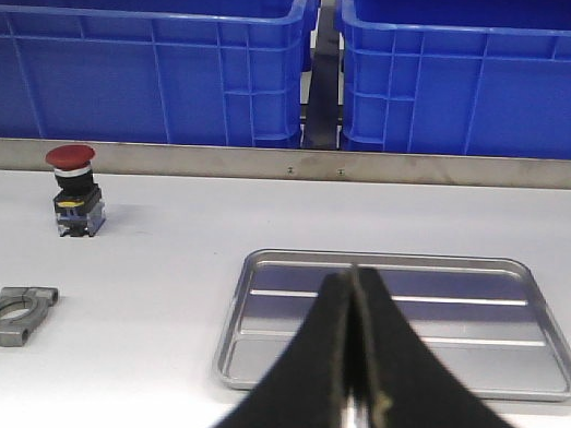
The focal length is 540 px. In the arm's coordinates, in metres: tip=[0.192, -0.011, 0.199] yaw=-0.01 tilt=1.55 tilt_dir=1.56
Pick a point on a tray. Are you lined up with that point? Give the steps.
Tray: pixel (479, 312)
Where the gripper would land, going straight down: below the picture
Offset right in the picture ≈ 0.107 m
Offset up in the picture ≈ 0.242 m
Picture right, in the arm's axes = (cos(yaw), sin(yaw)) = (cos(-0.01), sin(-0.01)) = (1.000, -0.010)
Picture up, in the arm's axes = (-sin(yaw), cos(yaw)) = (0.010, 1.000)
Move = offset right · picture right + offset up · picture up = 0.107 · (1.000, -0.010) + 0.242 · (0.010, 1.000) = (0.109, 0.241) m
Goal = tip + move = (0.192, -0.011) + (0.109, 0.241) = (0.301, 0.230) m
Length of the move = √(0.109² + 0.241²) = 0.265 m
Lined up (within 0.02 m)? 0.265 ≥ 0.02, so no
